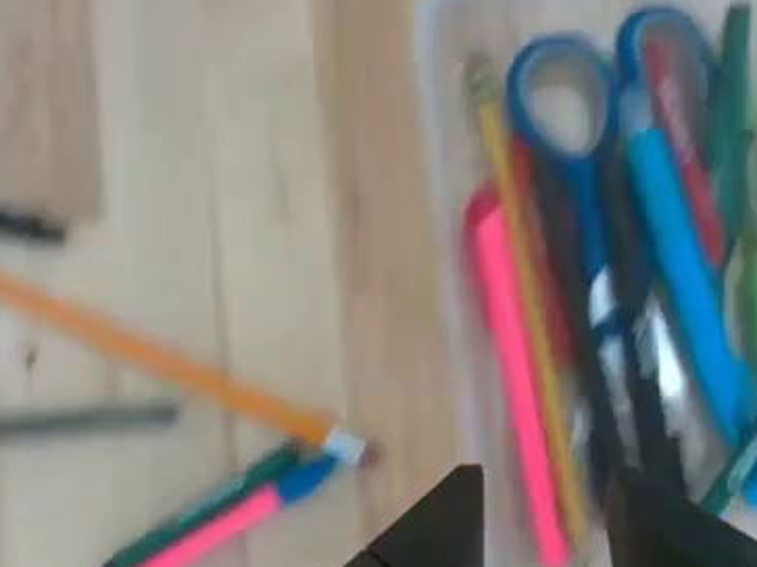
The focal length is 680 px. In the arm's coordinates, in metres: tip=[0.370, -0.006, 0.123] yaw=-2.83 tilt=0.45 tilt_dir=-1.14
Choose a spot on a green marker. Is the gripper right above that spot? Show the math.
Green marker: pixel (278, 463)
Spot straight below the gripper: (534, 461)
Error right in the picture ≈ -0.092 m
Error up in the picture ≈ -0.001 m
Picture right, in the arm's axes = (cos(yaw), sin(yaw)) = (cos(-2.83), sin(-2.83)) = (-0.952, -0.307)
Picture up, in the arm's axes = (-sin(yaw), cos(yaw)) = (0.307, -0.952)
Move = error right × picture right + error up × picture up = -0.092 × (-0.952, -0.307) + (-0.001) × (0.307, -0.952) = (0.087, 0.029) m
Goal = tip + move = (0.370, -0.006) + (0.087, 0.029) = (0.457, 0.023) m
Length of the move = √(0.087² + 0.029²) = 0.092 m
Lined up (within 0.02 m)? 0.092 ≥ 0.02, so no
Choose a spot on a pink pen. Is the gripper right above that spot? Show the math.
Pink pen: pixel (486, 224)
Spot straight below the gripper: (534, 461)
Error right in the picture ≈ -0.016 m
Error up in the picture ≈ 0.083 m
Picture right, in the arm's axes = (cos(yaw), sin(yaw)) = (cos(-2.83), sin(-2.83)) = (-0.952, -0.307)
Picture up, in the arm's axes = (-sin(yaw), cos(yaw)) = (0.307, -0.952)
Move = error right × picture right + error up × picture up = -0.016 × (-0.952, -0.307) + 0.083 × (0.307, -0.952) = (0.041, -0.074) m
Goal = tip + move = (0.370, -0.006) + (0.041, -0.074) = (0.411, -0.080) m
Length of the move = √(0.041² + (-0.074)²) = 0.085 m
Lined up (within 0.02 m)? 0.085 ≥ 0.02, so no
